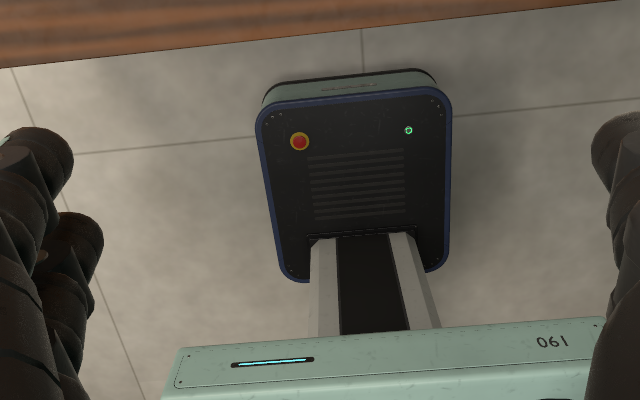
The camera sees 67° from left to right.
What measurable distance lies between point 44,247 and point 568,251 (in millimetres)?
1790

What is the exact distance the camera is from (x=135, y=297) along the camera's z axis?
69.33 inches

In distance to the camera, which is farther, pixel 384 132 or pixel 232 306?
pixel 232 306

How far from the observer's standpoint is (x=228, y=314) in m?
1.80

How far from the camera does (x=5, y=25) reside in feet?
1.90

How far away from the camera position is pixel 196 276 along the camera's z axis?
1715mm

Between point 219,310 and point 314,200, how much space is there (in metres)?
0.75

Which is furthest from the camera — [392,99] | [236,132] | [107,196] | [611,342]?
[107,196]

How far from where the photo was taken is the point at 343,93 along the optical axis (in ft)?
3.82

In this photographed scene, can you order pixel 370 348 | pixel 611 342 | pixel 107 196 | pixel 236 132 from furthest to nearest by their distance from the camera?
1. pixel 107 196
2. pixel 236 132
3. pixel 370 348
4. pixel 611 342

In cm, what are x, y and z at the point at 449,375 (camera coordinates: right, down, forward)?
(13.6, 18.4, 50.5)

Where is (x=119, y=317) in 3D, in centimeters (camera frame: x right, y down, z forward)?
(-75.3, 44.2, 180.6)

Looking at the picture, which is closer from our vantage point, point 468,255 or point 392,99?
point 392,99

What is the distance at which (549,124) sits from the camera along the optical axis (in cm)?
144.2

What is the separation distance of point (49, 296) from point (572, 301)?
6.390 feet

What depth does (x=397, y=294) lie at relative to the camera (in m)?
1.07

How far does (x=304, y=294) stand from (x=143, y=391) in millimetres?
848

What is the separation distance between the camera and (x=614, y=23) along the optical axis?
1.31 m

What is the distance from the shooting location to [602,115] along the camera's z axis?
1.43 meters

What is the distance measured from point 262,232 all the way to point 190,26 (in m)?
1.10

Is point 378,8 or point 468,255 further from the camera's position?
point 468,255

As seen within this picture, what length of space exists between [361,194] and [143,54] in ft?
2.39

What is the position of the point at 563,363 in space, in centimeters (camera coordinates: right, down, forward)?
(25.5, 17.1, 50.3)
